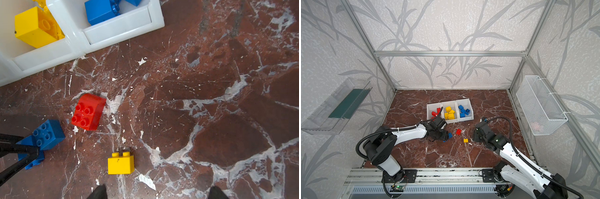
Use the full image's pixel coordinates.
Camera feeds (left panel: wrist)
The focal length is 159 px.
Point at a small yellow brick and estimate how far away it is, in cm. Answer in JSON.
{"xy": [120, 163], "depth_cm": 20.7}
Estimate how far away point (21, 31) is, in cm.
21.3
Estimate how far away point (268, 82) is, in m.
0.194
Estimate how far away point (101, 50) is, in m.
0.258
